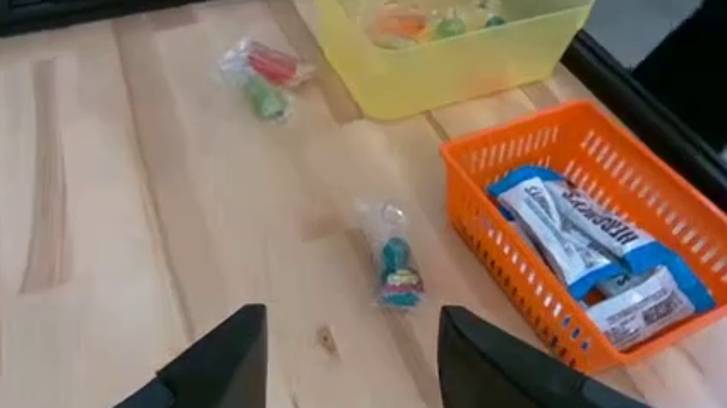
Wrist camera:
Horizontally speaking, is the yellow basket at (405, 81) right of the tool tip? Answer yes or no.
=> Yes.
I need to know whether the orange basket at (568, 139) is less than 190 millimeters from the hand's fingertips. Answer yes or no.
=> No.
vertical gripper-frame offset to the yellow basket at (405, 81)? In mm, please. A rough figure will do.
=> 24 millimeters up.
